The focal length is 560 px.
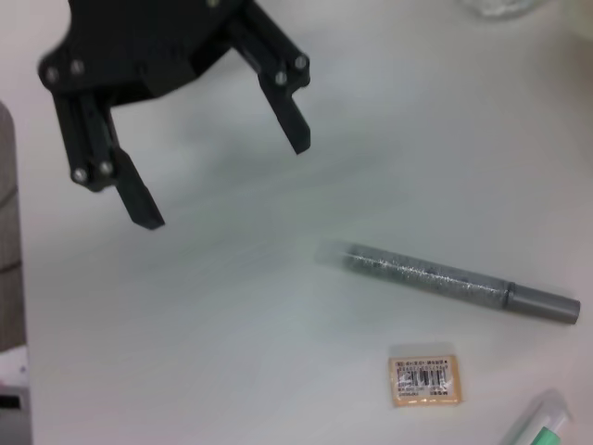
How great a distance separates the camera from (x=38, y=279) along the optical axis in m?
0.336

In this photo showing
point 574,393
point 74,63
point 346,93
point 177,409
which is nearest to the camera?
point 74,63

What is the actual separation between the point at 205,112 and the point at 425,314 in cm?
18.4

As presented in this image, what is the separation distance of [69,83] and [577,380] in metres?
0.248

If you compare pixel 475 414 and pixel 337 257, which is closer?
pixel 475 414

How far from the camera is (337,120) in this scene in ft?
1.094

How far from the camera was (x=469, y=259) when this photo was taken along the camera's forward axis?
0.950 feet

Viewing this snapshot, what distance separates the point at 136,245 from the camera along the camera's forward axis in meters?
0.331

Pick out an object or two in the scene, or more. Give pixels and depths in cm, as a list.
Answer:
- eraser (423, 378): 26.2 cm

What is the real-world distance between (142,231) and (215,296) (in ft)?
0.208

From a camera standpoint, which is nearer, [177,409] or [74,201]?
[177,409]

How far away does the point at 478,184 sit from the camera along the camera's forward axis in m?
0.302

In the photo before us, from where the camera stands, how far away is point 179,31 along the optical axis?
19.0cm

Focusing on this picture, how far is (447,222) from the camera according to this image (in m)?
0.298

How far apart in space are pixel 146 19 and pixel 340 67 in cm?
17.7

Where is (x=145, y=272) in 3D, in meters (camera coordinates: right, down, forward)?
(-0.091, 0.028, 0.324)

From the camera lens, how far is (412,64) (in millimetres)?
336

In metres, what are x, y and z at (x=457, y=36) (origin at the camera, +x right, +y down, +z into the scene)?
(0.092, -0.111, 0.336)
